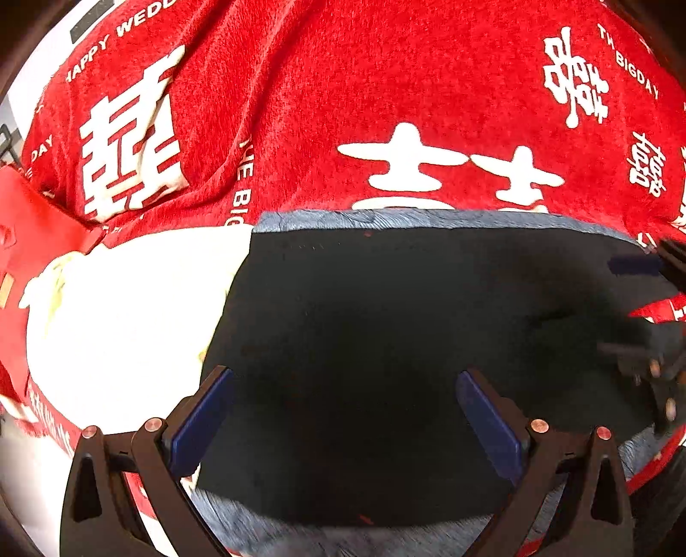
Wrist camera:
Give me the range from the camera to the spot at pixel (365, 439). [inches] 6.4
The spot at pixel (540, 241) is how far from the spot at pixel (503, 444)? [inches] 11.6
With the spot at pixel (540, 241) as zero, what's the depth of the spot at pixel (145, 133)? [inches] 2.1
I'm checking: the spot at pixel (358, 312) further than 4 inches from the camera? True or false? True.
Straight-line distance, the spot at pixel (365, 439) to the spot at pixel (303, 228)? [inches] 8.7
